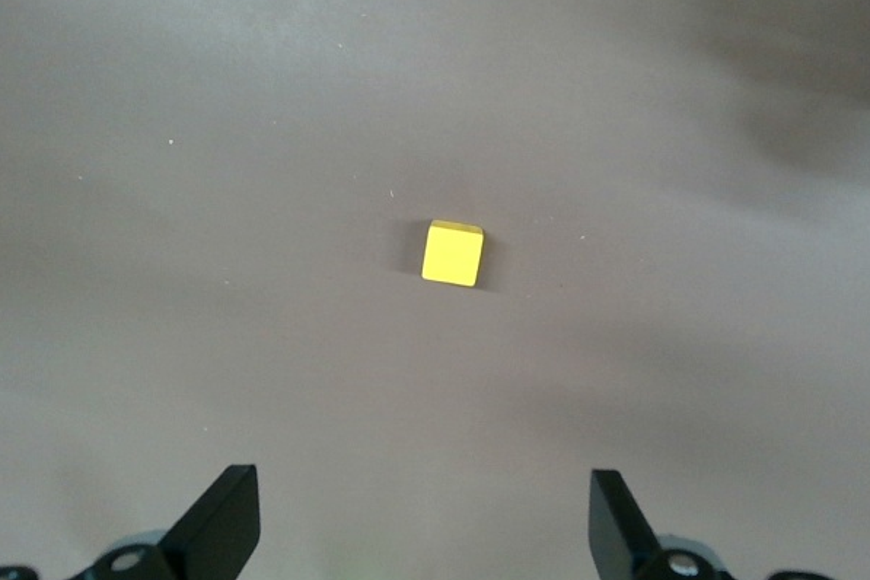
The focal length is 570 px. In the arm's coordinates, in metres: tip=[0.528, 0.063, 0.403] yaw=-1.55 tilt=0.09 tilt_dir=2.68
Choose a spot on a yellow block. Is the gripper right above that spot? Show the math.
Yellow block: at (455, 245)
Where the gripper would land: (467, 266)
Gap right in the picture: about -0.011 m
Gap up in the picture: about 0.019 m
Picture right, in the arm's axes = (cos(yaw), sin(yaw)) = (cos(-1.55), sin(-1.55)) = (0.021, -1.000)
Picture up, in the arm's axes = (-sin(yaw), cos(yaw)) = (1.000, 0.021)
Move = gap right * picture right + gap up * picture up = -0.011 * (0.021, -1.000) + 0.019 * (1.000, 0.021) = (0.019, 0.011) m
Target = tip + move = (0.528, 0.063) + (0.019, 0.011) = (0.547, 0.074) m
Length of the move = sqrt(0.019^2 + 0.011^2) = 0.022 m
Lined up (within 0.02 m)? 0.022 >= 0.02, so no
